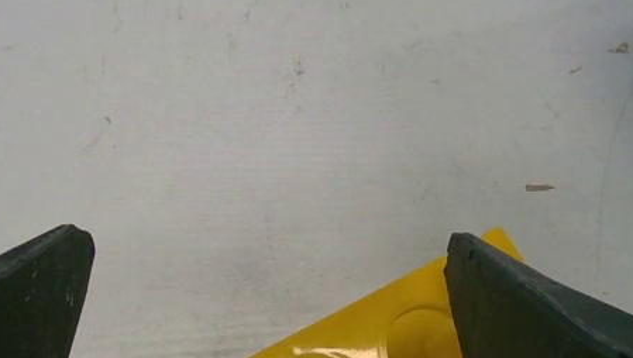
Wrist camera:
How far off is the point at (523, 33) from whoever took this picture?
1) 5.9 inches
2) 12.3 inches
2)

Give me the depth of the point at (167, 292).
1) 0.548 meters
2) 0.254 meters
2)

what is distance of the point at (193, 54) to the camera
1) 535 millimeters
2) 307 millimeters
2)

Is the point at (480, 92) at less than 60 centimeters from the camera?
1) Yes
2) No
1)

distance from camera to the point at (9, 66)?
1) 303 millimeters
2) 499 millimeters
1)

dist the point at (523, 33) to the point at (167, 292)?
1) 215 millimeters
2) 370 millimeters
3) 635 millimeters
1)

